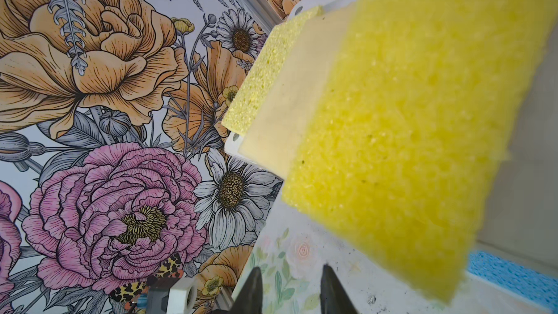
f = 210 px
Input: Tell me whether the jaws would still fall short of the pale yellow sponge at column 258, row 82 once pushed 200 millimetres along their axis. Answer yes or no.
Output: no
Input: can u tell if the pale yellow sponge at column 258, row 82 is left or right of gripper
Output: left
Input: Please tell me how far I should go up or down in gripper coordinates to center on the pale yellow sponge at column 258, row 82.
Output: up 58 millimetres
